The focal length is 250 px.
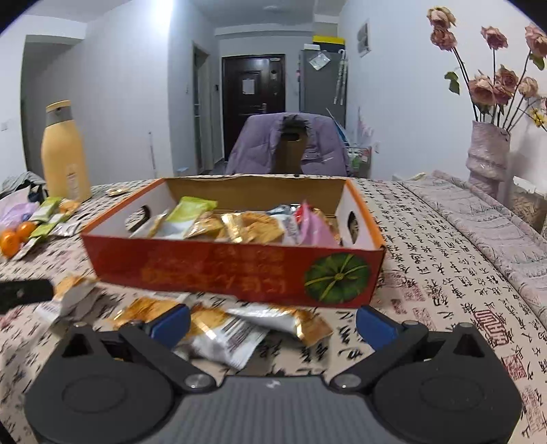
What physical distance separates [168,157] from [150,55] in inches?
50.00

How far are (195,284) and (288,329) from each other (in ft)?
0.370

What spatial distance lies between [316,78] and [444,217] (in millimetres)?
2792

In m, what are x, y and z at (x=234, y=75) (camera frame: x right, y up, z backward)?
(-0.725, 3.117, -3.832)

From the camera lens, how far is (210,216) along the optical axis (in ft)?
1.008

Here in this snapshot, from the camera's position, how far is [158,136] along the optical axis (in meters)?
2.428

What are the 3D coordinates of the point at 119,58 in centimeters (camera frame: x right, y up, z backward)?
(-178.1, 217.0, -190.1)

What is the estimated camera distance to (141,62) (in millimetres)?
1970

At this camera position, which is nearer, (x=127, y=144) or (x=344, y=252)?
(x=344, y=252)

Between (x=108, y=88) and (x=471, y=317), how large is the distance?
345.8 cm

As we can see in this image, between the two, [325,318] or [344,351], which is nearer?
[344,351]

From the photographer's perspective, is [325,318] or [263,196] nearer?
[325,318]

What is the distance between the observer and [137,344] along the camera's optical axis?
0.068 meters

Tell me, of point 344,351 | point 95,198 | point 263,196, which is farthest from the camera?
point 95,198

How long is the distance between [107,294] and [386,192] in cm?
60.9

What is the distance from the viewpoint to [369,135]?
1.873 meters

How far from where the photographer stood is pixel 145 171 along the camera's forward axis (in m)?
2.619

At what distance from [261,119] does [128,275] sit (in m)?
1.126

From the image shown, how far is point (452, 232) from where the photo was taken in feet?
1.274

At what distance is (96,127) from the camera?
7.551 ft

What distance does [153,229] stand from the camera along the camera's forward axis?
0.266 meters

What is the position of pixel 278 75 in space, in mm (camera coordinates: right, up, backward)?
(64, 3077, -3836)

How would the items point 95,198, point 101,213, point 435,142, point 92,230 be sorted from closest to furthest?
point 92,230 < point 101,213 < point 95,198 < point 435,142
